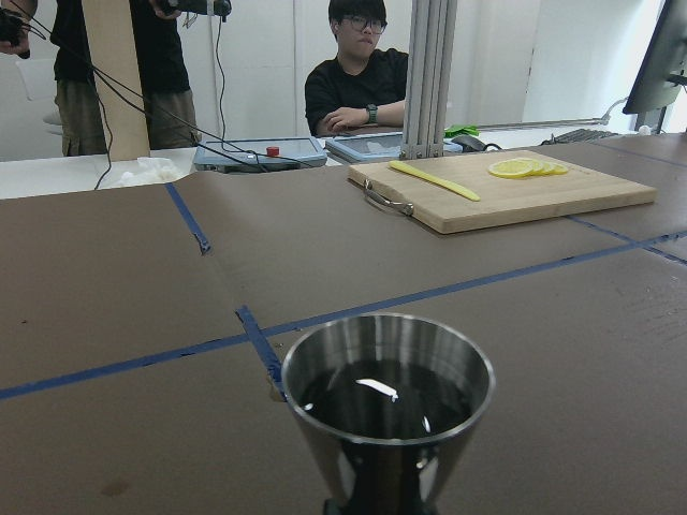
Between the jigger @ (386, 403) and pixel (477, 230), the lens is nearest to the jigger @ (386, 403).
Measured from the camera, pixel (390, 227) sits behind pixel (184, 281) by 123 millimetres.
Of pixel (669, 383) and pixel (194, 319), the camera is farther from pixel (194, 319).
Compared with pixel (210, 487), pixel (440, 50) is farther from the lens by 505 millimetres.
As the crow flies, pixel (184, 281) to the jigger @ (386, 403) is 278 millimetres.
